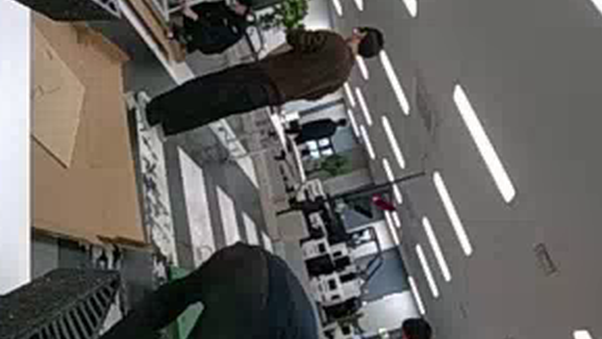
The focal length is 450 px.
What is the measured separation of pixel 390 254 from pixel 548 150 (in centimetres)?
990.2

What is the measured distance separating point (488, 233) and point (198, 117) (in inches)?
145.88

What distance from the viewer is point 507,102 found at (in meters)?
3.77

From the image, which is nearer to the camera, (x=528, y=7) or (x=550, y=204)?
(x=528, y=7)

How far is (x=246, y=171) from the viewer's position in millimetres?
6643

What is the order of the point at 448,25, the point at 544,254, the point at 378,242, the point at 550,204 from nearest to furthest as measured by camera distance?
the point at 550,204
the point at 544,254
the point at 448,25
the point at 378,242

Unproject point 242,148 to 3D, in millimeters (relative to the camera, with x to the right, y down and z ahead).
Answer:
(-828, -301, 6377)

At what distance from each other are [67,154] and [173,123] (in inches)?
56.79

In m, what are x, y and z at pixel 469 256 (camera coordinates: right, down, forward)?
(2.374, 1.226, 6.549)

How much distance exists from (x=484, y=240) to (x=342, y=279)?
15.775 feet

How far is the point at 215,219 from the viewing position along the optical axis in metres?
4.30

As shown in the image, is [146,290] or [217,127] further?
[217,127]

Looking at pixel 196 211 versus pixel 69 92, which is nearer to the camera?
pixel 69 92

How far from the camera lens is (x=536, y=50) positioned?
3068 millimetres

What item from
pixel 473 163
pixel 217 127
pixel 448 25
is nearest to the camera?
pixel 448 25

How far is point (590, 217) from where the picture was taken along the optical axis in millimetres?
3073

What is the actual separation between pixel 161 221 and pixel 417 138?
5204mm

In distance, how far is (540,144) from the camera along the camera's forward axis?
3.43 m

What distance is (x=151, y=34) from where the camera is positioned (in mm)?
3909

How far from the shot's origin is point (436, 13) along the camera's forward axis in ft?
15.56

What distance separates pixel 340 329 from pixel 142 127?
7.05m

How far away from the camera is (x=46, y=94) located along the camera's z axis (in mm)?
1990

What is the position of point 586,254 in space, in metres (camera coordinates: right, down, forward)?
(2.021, 0.601, 3.306)
